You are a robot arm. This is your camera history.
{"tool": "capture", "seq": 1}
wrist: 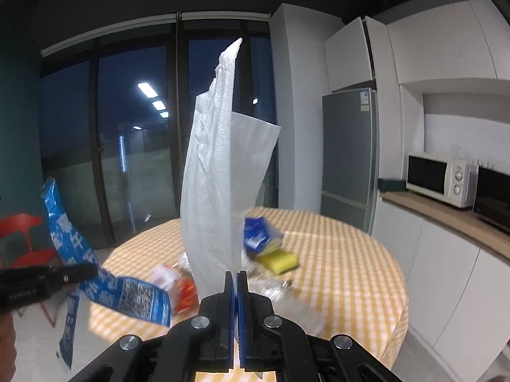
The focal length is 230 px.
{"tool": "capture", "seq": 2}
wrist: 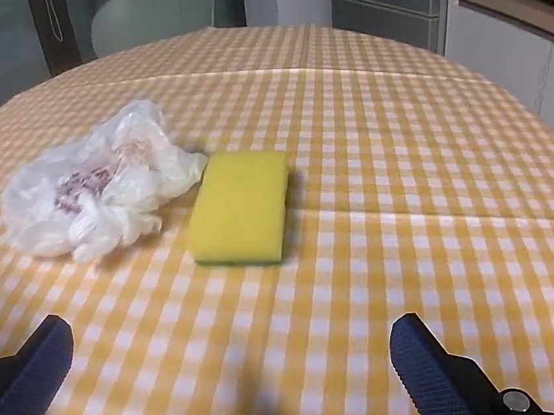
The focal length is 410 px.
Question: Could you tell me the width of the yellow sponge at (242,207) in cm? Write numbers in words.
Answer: Six centimetres.

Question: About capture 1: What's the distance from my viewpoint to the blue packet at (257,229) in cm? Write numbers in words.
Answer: Forty-six centimetres.

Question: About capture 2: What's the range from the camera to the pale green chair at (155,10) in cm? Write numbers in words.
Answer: One hundred seventeen centimetres.

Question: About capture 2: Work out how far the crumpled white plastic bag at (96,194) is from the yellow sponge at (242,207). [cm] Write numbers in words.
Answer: Nine centimetres.

